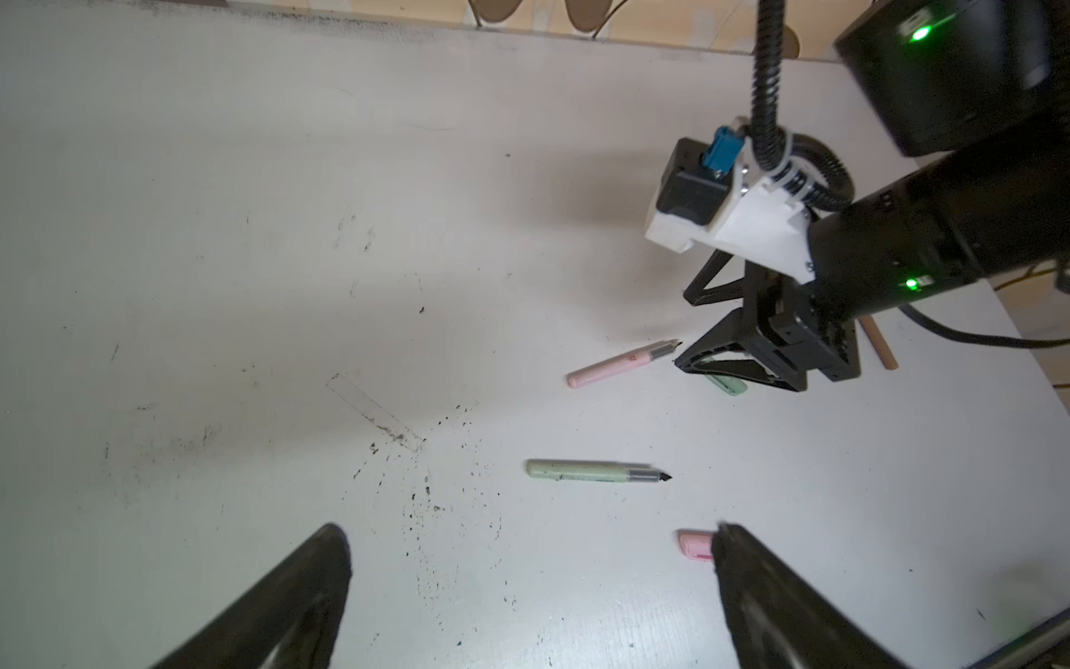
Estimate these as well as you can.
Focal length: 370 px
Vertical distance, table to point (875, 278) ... 18.4 cm
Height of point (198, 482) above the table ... 0.0 cm
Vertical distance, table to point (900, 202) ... 20.3 cm
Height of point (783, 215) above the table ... 17.7 cm
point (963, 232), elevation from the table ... 21.5 cm
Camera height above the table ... 30.8 cm
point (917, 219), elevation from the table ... 20.6 cm
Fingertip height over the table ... 20.4 cm
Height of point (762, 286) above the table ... 14.6 cm
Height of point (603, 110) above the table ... 0.0 cm
